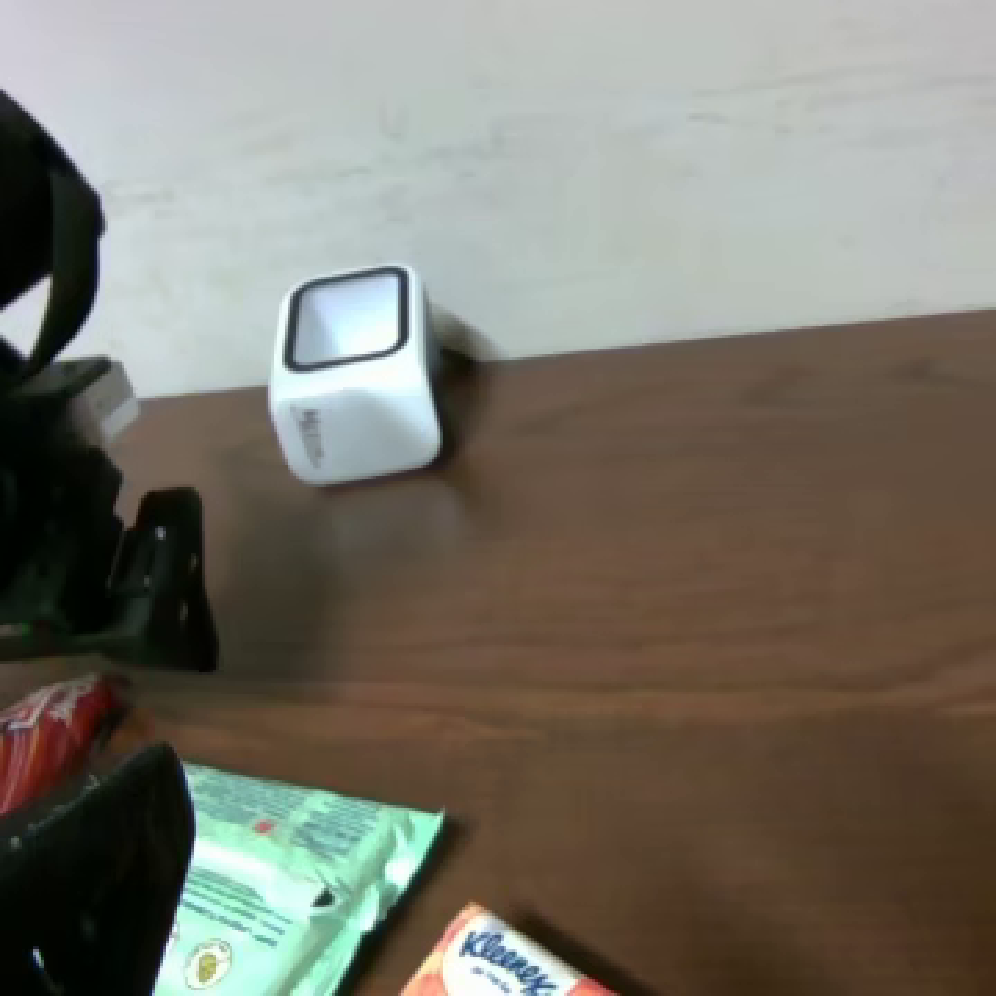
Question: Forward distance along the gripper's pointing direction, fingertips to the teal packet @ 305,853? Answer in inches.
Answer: 4.9 in more.

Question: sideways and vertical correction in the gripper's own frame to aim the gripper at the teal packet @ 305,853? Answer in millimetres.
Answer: It's 98 mm left and 135 mm down in the gripper's frame.

